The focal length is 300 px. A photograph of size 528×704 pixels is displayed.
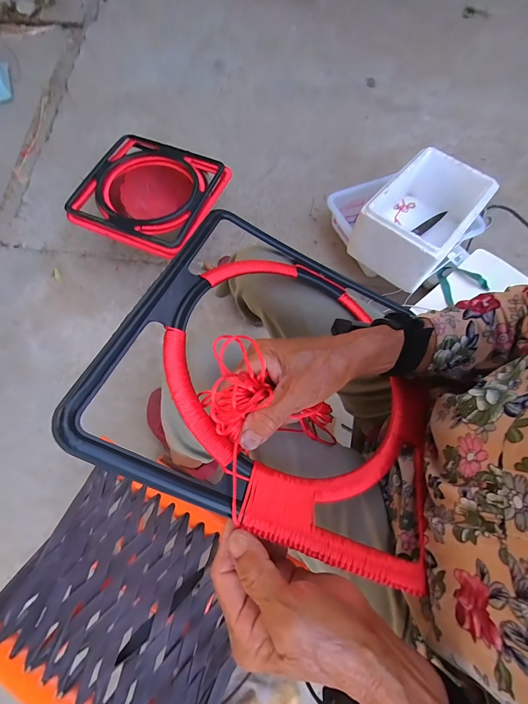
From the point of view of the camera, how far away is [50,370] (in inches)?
30.20

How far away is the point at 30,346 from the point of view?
78.5cm

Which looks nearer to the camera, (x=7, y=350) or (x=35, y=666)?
(x=35, y=666)

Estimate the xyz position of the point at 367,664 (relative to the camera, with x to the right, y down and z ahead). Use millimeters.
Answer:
(60, 181, 176)

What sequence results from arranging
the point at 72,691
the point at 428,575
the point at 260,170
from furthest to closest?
1. the point at 260,170
2. the point at 72,691
3. the point at 428,575

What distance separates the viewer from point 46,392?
754mm

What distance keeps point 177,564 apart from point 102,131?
4.641 feet

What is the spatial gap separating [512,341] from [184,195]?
35.42 inches

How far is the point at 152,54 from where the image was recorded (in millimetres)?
1231

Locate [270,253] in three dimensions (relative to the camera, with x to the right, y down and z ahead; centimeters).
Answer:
(0.8, -13.5, 41.4)

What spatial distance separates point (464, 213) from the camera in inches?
33.18

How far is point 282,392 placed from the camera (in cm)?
23.4

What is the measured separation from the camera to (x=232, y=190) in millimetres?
1085

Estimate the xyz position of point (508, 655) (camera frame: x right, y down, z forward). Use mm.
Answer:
(141, 175, 176)

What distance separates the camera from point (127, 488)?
1.314 ft

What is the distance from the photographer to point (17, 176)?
105.6cm

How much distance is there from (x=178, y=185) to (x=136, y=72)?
0.686 m

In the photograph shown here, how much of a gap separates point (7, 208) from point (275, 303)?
1118mm

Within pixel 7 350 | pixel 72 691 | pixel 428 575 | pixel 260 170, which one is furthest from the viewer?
pixel 260 170

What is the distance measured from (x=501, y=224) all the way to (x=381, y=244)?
533 millimetres

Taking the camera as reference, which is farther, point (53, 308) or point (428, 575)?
point (53, 308)

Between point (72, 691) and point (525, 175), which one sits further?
point (525, 175)

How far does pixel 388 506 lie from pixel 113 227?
2.772ft
